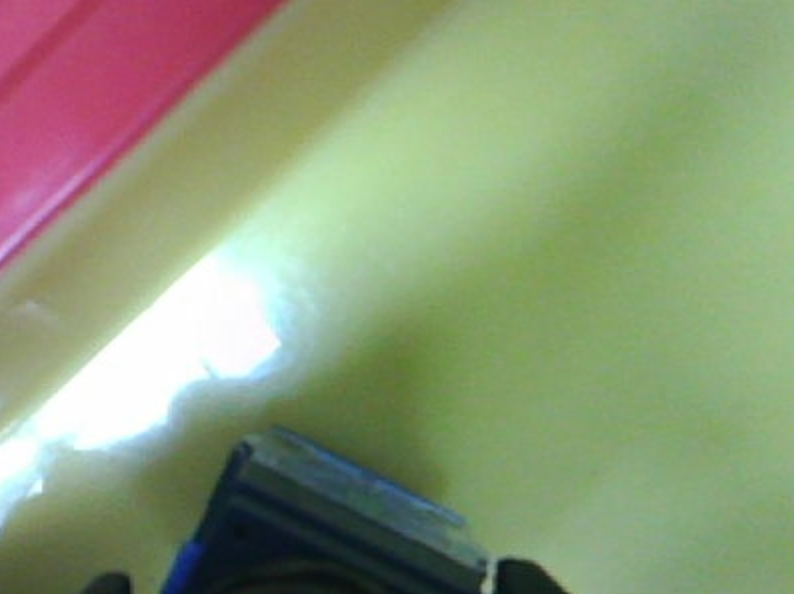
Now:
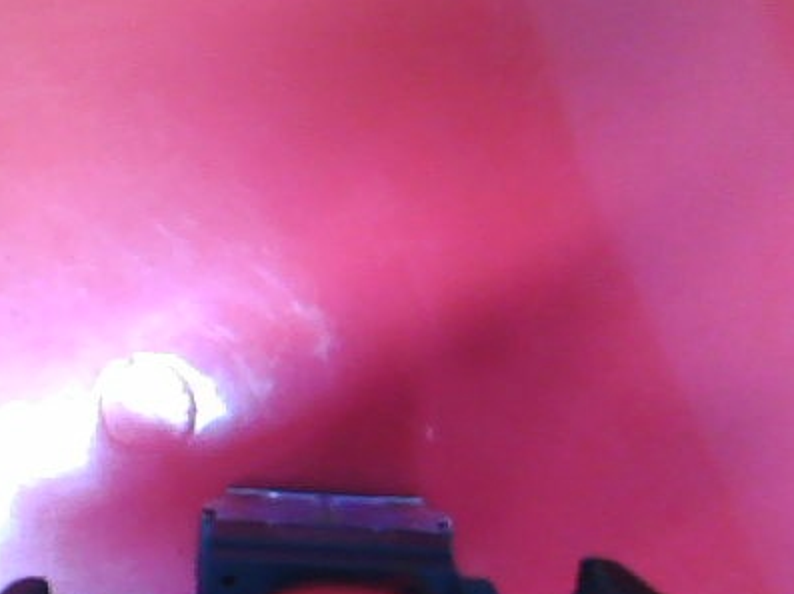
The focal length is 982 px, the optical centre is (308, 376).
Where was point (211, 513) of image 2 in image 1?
moved
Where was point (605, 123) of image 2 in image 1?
out of view
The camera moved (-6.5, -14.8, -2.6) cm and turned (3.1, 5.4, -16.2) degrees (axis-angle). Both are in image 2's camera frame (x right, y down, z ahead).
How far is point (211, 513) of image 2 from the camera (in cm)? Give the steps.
In image 1: it moved, so can't triangulate
Depth ≈ 13.0 cm
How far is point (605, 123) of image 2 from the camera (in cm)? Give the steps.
In image 1: out of view, so can't triangulate
Depth ≈ 15.6 cm
